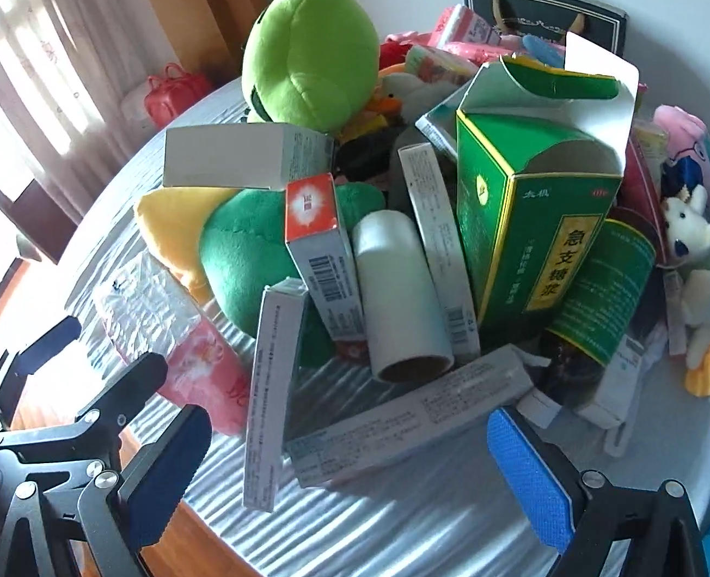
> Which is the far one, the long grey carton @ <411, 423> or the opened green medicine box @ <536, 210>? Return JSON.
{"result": "long grey carton"}
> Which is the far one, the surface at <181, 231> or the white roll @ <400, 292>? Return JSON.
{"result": "surface at <181, 231>"}
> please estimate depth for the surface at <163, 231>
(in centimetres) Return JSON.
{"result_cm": 23.4}
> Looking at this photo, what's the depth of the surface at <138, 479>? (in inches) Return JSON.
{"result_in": 2.4}
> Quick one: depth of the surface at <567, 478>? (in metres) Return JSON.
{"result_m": 0.062}
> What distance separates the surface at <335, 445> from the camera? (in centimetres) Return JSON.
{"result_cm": 17.4}
